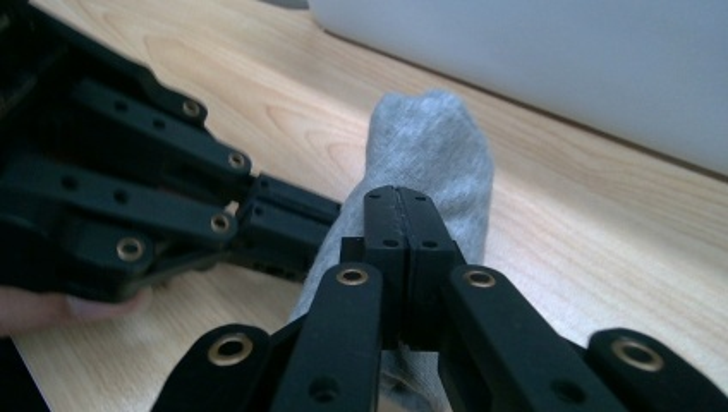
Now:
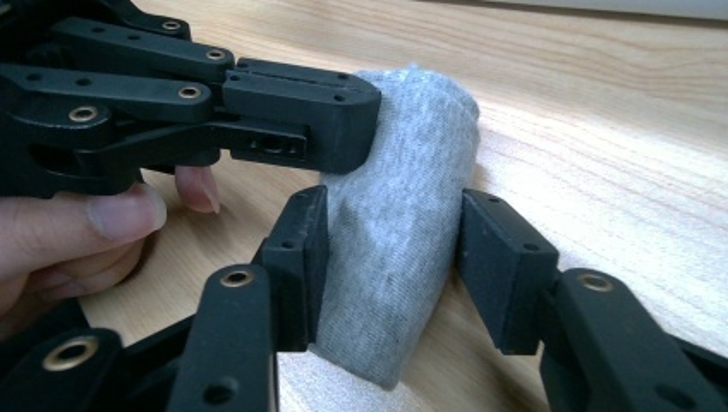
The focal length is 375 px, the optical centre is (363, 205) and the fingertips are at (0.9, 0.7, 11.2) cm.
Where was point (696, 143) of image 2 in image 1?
[620, 233]
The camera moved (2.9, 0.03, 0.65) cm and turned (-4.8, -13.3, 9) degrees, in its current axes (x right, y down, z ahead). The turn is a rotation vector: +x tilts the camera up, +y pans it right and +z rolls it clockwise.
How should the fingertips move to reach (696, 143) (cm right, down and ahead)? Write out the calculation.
In image 1: (620, 233)
Lens distortion: small
Corrected for the turn = (620, 233) rotated by (4.8, 13.3, -9) degrees = (775, 147)
Disparity in x = 775 - 696 = 79 px
Pixels from centre = 775 - 363 = 412 px
Depth = (focal length · move right - pixels from centre · move ahead) / disparity = (375 · 2.9 - 412 · 0.65) / 79 = (1087.5 - 267.8) / 79 = 819.7 / 79 = 10.4 cm
Right of the camera = (x - centre x) · depth / focal length = (696 - 363) · 10.4 / 375 = 9.2 cm
Down from the camera = (y - centre y) · depth / focal length = (143 - 205) · 10.4 / 375 = -1.7 cm
Offset = (right, down, depth) - fingertips = (9.2, -1.7, 10.4) - (0.9, 0.7, 11.2) = (8.3, -2.4, -0.8) cm
Between the fingers? no
